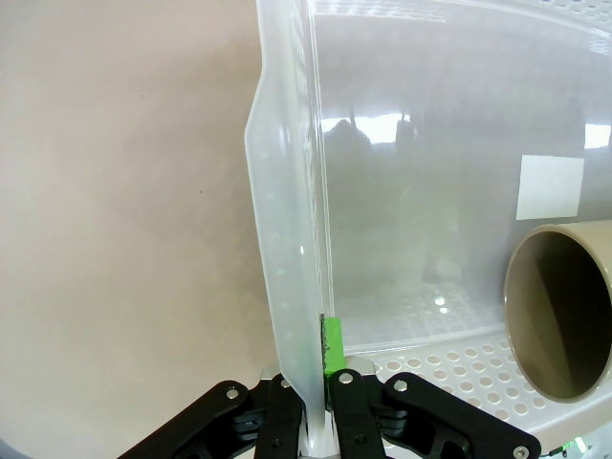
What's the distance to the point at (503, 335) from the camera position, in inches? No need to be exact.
approx. 8 inches
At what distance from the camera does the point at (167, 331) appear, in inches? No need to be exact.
approx. 7 inches
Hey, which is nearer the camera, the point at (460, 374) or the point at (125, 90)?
the point at (125, 90)
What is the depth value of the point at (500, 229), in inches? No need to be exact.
approx. 7 inches
